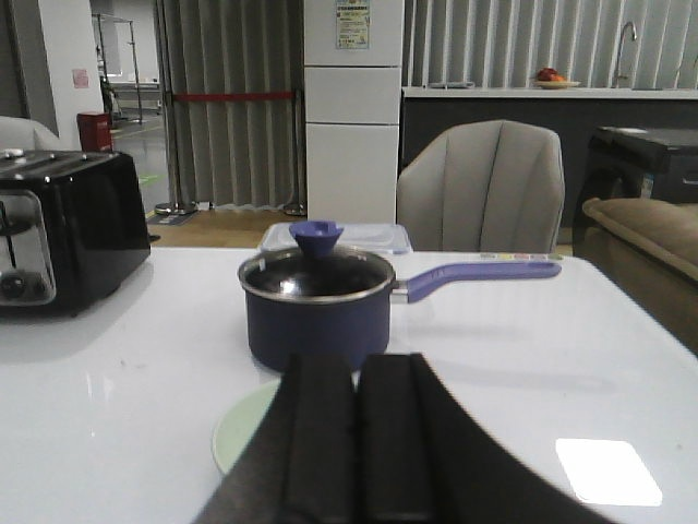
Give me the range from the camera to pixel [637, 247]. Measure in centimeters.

Estimated at 152.9 centimeters.

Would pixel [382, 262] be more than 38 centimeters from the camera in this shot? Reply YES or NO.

YES.

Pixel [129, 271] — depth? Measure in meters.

Estimated at 0.801 meters.

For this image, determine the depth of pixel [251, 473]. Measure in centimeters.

Estimated at 7.8 centimeters.

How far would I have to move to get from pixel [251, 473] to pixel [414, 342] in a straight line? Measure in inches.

I'd say 22.4 inches.

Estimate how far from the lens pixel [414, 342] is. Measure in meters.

Roughly 0.634 meters from the viewpoint.

